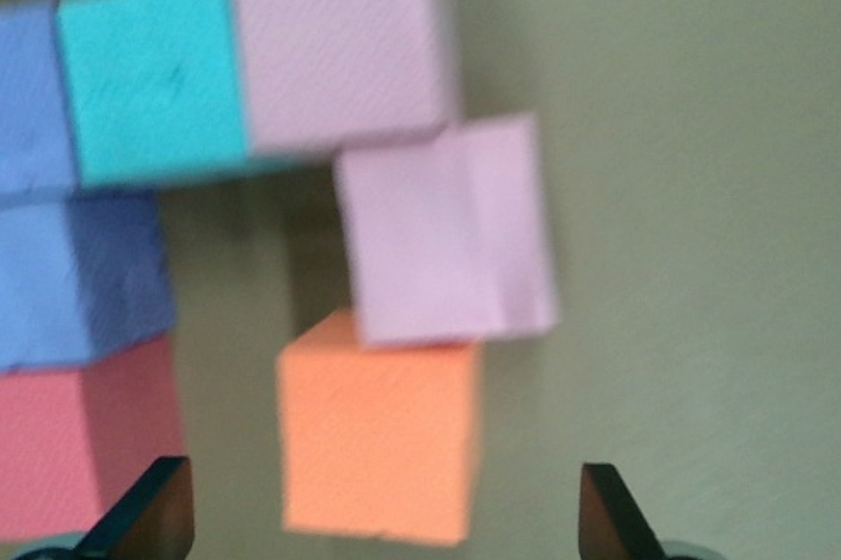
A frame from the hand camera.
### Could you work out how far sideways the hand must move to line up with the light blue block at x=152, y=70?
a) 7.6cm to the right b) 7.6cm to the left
b

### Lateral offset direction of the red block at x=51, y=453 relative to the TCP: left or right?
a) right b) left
b

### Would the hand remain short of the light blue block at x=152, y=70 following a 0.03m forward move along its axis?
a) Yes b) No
a

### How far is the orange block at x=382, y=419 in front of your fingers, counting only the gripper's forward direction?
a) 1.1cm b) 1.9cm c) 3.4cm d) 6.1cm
c

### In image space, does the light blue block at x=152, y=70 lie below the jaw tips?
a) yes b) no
b

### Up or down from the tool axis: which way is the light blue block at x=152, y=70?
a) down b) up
b

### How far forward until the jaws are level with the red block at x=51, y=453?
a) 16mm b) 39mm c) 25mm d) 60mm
d

